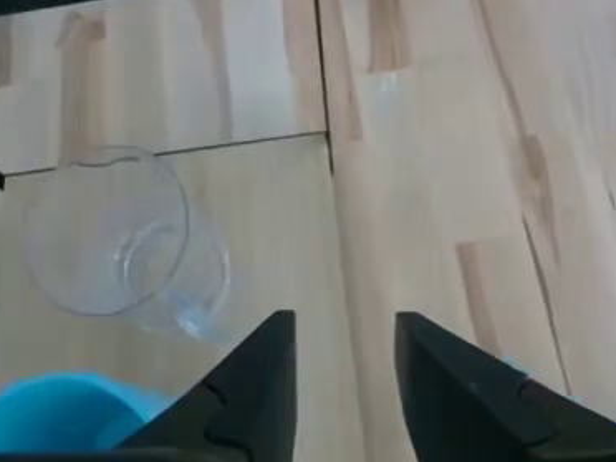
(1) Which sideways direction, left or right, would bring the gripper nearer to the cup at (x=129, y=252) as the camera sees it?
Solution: left
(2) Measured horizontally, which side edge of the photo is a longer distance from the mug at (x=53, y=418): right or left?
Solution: right
